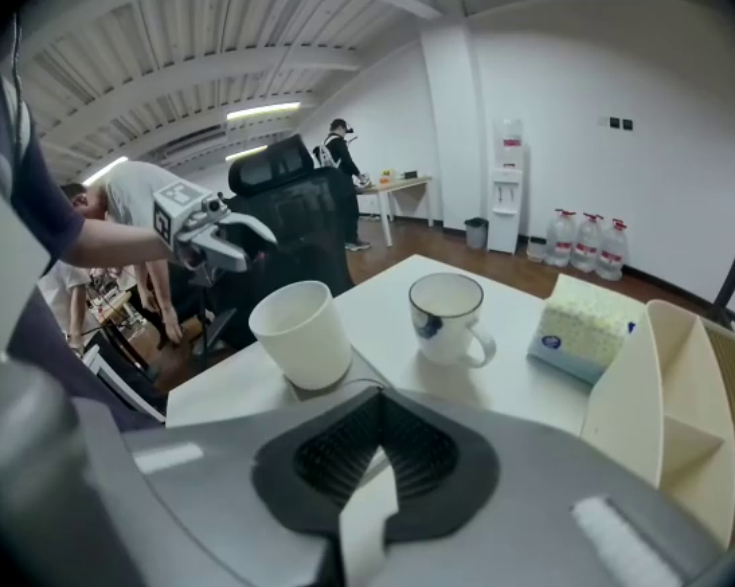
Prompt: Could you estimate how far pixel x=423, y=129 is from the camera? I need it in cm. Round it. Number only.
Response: 215

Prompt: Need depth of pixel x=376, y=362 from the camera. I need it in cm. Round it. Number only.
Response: 26

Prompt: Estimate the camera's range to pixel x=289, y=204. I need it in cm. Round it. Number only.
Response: 67

